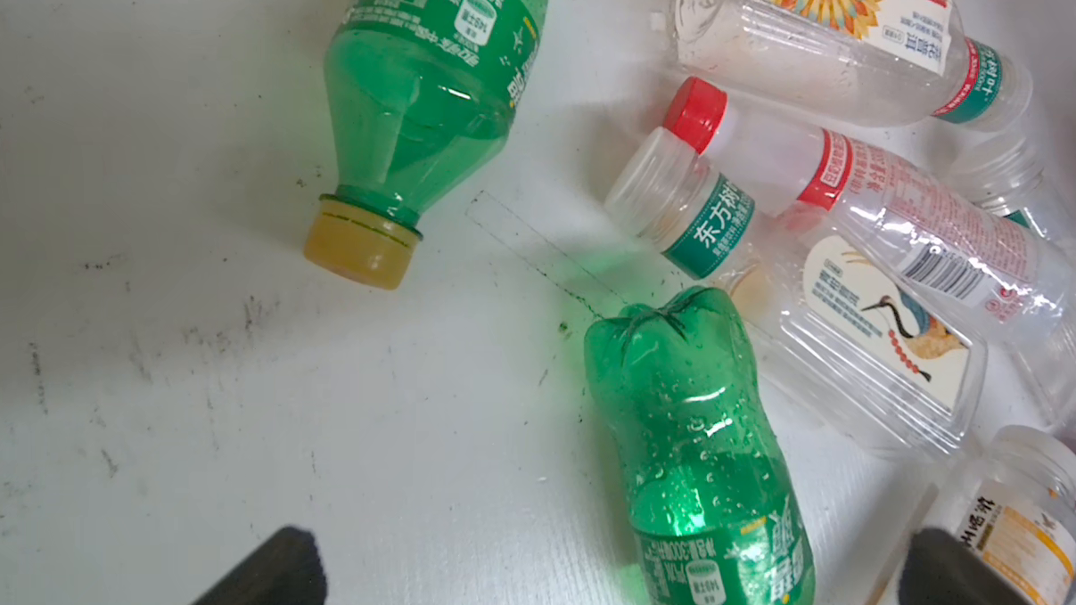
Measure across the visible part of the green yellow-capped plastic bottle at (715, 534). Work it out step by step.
Physical span ≈ 5.7 cm
Opposite edges: (640, 556), (799, 510)
Span in the image = √((799 − 640)² + (556 − 510)²) = 166 px
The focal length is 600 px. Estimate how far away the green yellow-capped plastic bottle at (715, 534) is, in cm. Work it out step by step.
Depth = focal length × physical span ÷ span in the image = 600 × 5.7 ÷ 166 = 20.6 cm
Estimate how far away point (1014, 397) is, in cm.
34.5
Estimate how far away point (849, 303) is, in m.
0.225
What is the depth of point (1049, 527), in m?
0.260
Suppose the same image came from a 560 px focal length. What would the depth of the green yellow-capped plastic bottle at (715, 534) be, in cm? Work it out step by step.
Depth = focal length × physical span ÷ span in the image = 560 × 5.7 ÷ 166 = 19.2 cm
